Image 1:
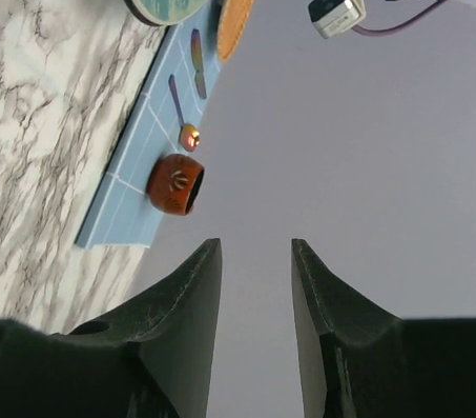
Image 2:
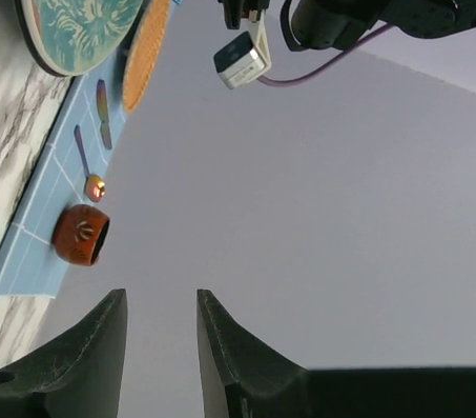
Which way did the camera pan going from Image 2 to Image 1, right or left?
Left.

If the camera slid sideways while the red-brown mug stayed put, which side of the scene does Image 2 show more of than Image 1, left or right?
Right.

